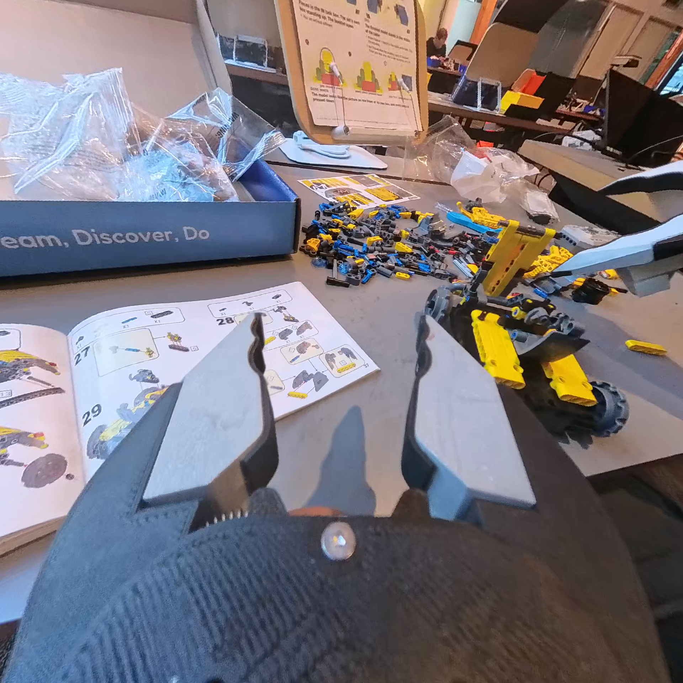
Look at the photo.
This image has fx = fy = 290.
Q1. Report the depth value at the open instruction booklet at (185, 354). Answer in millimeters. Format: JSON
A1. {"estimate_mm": 192}

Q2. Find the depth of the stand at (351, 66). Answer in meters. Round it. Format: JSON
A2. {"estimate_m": 0.47}

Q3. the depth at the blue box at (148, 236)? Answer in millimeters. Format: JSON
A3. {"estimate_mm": 233}

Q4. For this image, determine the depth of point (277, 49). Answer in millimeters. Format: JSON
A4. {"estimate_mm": 1406}

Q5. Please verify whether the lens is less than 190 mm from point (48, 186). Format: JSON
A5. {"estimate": false}

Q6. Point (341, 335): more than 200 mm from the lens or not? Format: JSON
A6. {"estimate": true}

